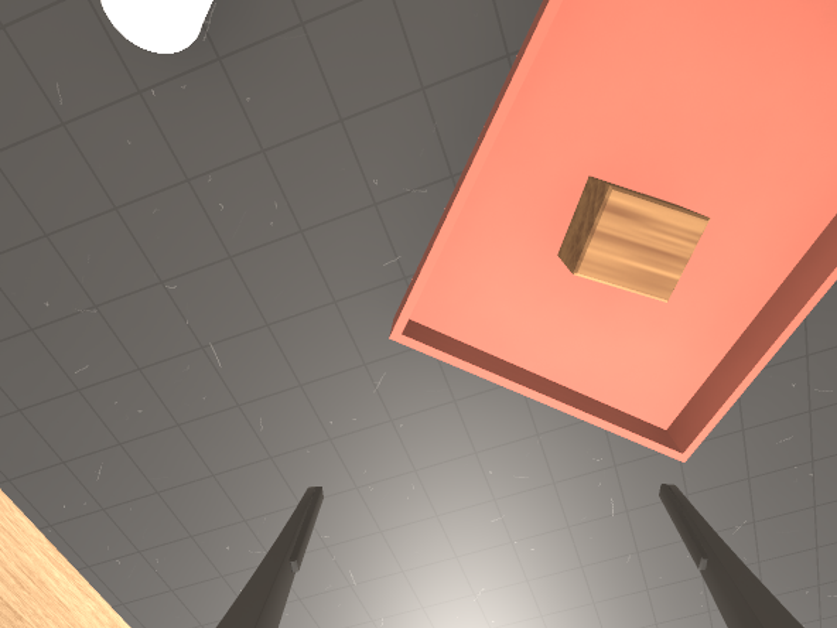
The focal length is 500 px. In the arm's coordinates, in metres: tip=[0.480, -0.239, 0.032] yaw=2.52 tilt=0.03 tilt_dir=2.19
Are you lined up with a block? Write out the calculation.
Block: pixel (629, 239)
Where the gripper would land: (468, 321)
Error right in the image ~ 0.068 m
Error up in the image ~ 0.051 m
Image right, in the arm's axes = (cos(yaw), sin(yaw)) = (cos(2.52), sin(2.52)) = (-0.813, 0.582)
Image up, in the arm's axes = (-sin(yaw), cos(yaw)) = (-0.582, -0.813)
Move = error right * image right + error up * image up = 0.068 * (-0.813, 0.582) + 0.051 * (-0.582, -0.813) = (-0.085, -0.002) m
Target = tip + move = (0.480, -0.239) + (-0.085, -0.002) = (0.395, -0.241) m
Distance to move = sqrt((-0.085)**2 + (-0.002)**2) = 0.085 m
Lined up (within 0.02 m)? 0.085 >= 0.02, so no
